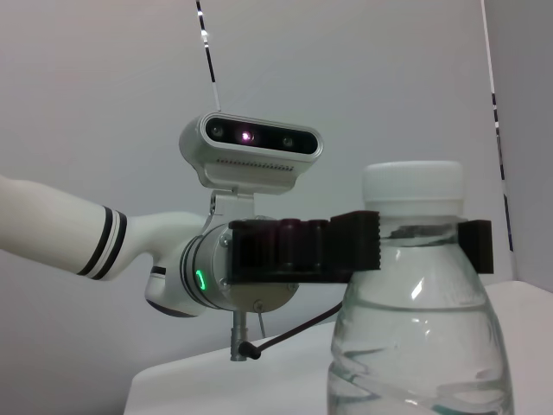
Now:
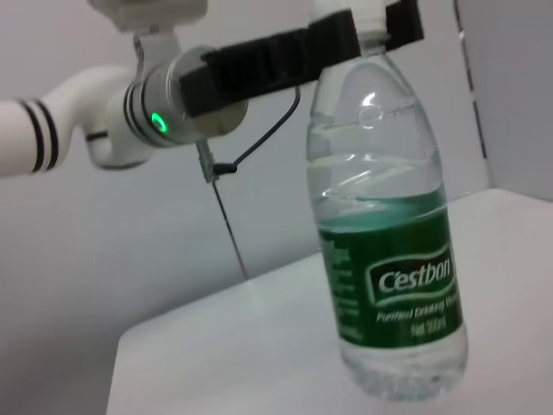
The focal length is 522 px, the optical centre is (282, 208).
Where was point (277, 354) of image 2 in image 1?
out of view
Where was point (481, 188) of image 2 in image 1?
[506, 279]
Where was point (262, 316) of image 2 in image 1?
[278, 381]
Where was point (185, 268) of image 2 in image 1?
[205, 321]
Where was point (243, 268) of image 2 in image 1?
[261, 328]
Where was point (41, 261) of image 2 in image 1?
[69, 296]
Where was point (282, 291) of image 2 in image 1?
[300, 358]
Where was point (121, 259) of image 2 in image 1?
[146, 304]
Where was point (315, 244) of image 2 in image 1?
hidden
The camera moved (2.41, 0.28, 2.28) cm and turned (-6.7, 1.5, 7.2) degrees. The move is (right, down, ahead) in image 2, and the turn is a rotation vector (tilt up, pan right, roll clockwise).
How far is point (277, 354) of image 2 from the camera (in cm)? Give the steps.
Same point in image 1: out of view, so can't triangulate
Estimated depth: about 54.7 cm
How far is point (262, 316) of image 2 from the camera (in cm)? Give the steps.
Same point in image 1: (278, 381)
Lens distortion: small
Without the rotation = (278, 381) rotated by (6.7, -1.5, -7.2) degrees = (282, 316)
Disparity in x = 282 - 262 = 20 px
Pixels from centre = 282 - 282 = 0 px
Depth = (focal length * move right - pixels from centre * move ahead) / disparity = (522 * 2.41 - 0 * 2.28) / 20 = (1258.02 - 0) / 20 = 1258.02 / 20 = 62.9 cm
